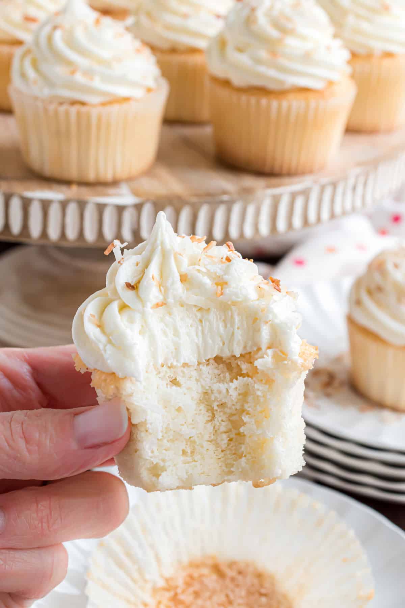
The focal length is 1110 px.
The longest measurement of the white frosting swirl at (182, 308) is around 6.1 cm.
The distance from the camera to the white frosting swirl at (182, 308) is 31.1 cm.
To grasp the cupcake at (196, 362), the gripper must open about 7.4 cm.
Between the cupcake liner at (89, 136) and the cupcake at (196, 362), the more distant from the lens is the cupcake liner.
